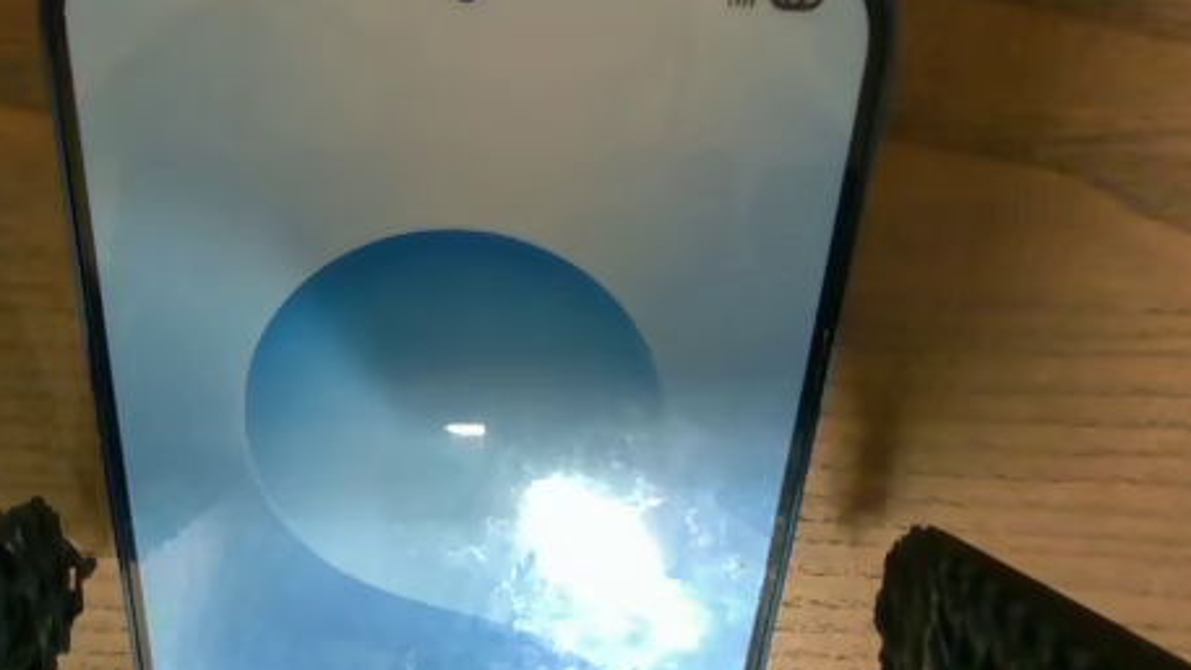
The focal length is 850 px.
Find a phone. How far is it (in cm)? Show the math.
Position in the image: (473, 144)
Edges: (87, 325), (832, 325)
Span in the image = 832 - 87 = 745 px
Real span ≈ 7.5 cm
Distance = focal length · real span / span in the image = 850 · 7.5 / 745 = 8.6 cm
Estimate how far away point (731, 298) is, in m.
0.084
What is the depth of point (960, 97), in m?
0.085
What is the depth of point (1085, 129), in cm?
8.6
